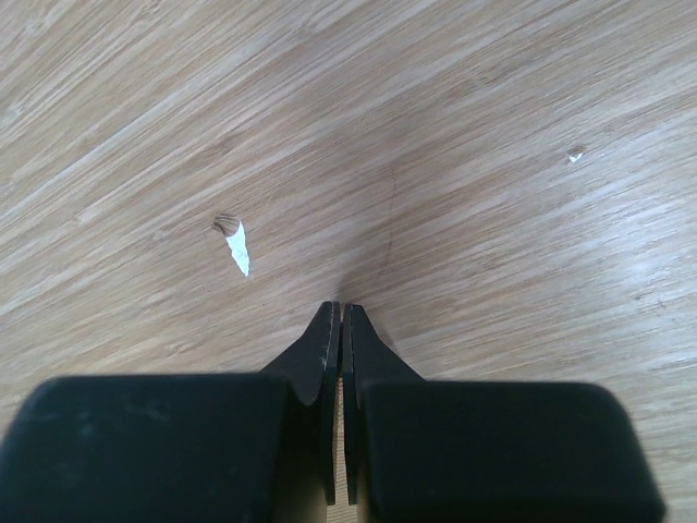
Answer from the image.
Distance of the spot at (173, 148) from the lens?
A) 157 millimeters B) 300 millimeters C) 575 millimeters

A

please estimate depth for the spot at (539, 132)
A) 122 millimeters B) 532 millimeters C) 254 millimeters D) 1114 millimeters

A

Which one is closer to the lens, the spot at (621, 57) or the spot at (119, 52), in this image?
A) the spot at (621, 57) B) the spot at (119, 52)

A

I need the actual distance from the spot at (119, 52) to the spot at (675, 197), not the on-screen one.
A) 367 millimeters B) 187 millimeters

B

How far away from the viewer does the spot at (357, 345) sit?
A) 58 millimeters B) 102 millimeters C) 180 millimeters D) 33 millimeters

B

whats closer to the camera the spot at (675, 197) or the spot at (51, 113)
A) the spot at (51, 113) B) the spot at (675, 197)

B

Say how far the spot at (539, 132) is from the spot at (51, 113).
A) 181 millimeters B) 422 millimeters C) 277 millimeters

A

